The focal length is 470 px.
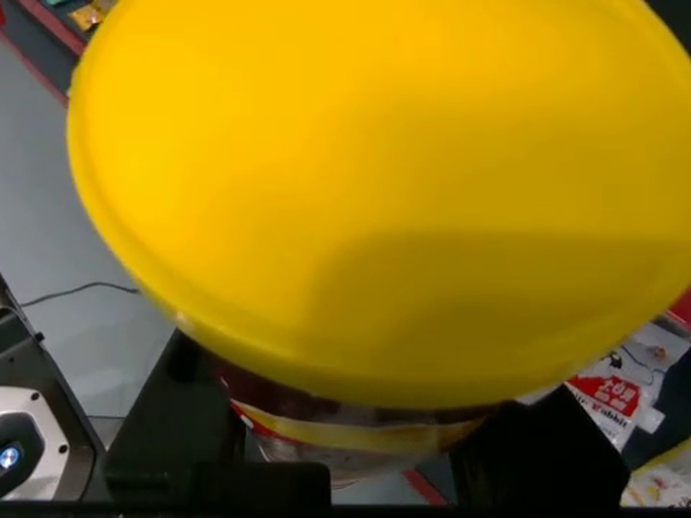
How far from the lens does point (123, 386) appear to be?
1187 mm

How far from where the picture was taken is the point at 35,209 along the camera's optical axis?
4.669 ft

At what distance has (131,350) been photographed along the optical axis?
48.59 inches

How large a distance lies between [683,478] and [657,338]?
0.173 metres

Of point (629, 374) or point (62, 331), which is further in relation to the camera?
point (62, 331)

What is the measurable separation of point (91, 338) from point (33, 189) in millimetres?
594

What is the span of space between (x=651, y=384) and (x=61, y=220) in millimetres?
1518

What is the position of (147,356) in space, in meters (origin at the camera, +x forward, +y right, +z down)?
(1.230, -0.534, 0.264)

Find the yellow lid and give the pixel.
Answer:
[402, 187]

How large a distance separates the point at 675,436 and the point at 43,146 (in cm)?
183.2

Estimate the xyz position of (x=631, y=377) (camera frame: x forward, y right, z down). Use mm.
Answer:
(667, 376, 158)

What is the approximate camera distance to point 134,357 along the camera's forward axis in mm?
1226

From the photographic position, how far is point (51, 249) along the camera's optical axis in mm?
1359

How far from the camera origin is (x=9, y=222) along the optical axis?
1396 millimetres

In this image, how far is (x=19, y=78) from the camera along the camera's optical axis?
67.15 inches

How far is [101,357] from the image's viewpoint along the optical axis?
1.221 m
